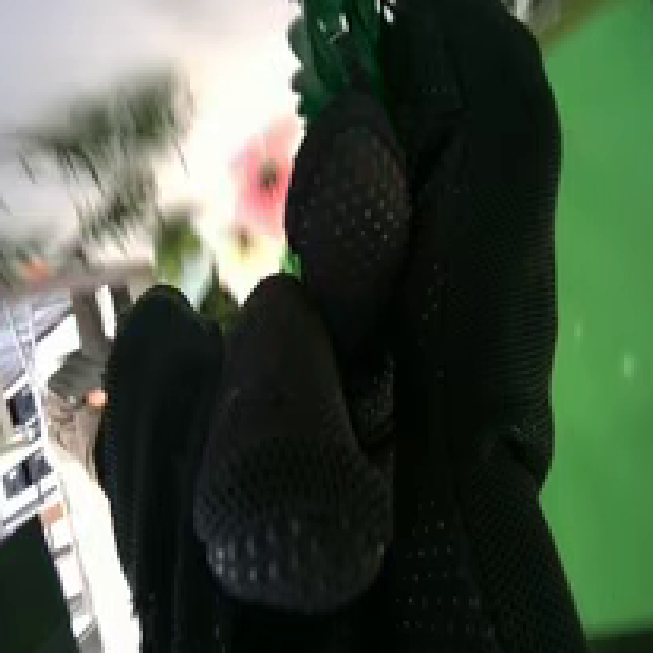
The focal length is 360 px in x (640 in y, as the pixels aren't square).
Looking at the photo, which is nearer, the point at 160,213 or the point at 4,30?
the point at 4,30

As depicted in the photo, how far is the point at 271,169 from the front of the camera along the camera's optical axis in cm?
23.7

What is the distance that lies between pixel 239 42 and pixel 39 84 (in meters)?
0.072

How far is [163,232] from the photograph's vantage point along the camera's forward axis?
9.88 inches

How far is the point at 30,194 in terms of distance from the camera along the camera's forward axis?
0.507 feet

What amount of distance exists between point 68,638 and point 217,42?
964 millimetres

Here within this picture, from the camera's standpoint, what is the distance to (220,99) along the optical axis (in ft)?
0.580

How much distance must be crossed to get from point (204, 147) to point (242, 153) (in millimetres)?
35

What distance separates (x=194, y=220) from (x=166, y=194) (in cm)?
5.2

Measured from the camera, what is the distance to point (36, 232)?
177 mm

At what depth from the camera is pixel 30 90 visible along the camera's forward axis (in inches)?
4.66

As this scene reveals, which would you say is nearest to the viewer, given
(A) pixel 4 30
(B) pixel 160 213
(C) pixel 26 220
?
(A) pixel 4 30

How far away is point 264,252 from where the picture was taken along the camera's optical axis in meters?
0.327

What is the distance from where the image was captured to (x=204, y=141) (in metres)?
0.196

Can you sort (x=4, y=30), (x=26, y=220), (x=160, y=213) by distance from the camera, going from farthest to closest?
(x=160, y=213), (x=26, y=220), (x=4, y=30)

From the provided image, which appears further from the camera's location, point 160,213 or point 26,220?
point 160,213

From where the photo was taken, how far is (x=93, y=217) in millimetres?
173

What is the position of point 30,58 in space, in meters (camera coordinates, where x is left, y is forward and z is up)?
(0.092, 0.110, 0.047)

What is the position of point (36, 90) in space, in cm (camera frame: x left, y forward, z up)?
(9.8, 12.0, 4.5)

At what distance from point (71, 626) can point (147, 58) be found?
959 millimetres

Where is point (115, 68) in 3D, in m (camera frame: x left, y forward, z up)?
(0.077, 0.129, 0.053)

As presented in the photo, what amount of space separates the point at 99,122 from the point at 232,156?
93 mm
